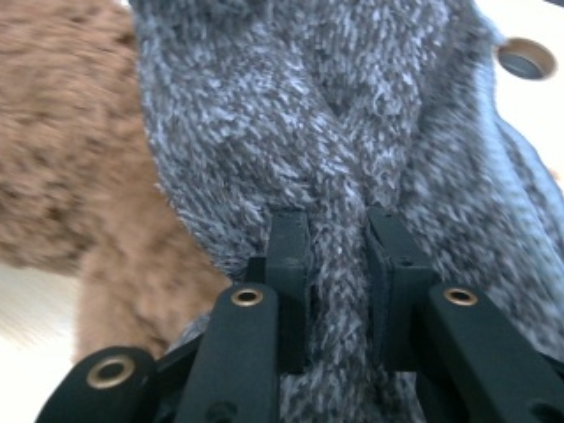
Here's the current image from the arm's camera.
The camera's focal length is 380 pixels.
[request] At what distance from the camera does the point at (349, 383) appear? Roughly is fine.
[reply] 9 centimeters
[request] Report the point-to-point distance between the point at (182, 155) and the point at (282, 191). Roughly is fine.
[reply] 3 centimeters
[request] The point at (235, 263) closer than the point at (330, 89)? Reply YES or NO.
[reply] YES
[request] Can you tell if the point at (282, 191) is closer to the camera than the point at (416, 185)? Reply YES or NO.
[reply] YES
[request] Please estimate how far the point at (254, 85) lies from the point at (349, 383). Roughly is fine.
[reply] 9 centimeters
